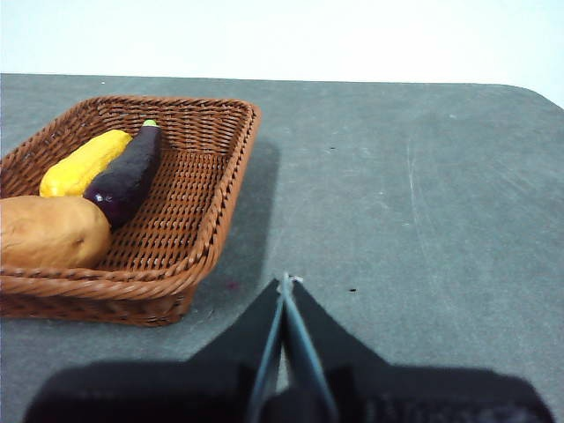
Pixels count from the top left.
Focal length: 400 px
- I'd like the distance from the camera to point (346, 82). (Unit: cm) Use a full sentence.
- Relative to the camera, point (346, 82) sits at a depth of 72.5cm.
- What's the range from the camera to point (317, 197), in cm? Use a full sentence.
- In this image, the depth of point (317, 197) is roughly 40.1cm.
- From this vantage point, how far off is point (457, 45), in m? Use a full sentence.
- Measured from the camera, point (457, 45) is 0.680m away.
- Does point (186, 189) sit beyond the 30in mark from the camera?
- no
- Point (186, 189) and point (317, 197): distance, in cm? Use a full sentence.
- Point (186, 189) and point (317, 197) sit about 12.9cm from each other.
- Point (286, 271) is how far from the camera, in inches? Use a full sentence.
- From where the picture was taken, point (286, 271) is about 12.2in away.
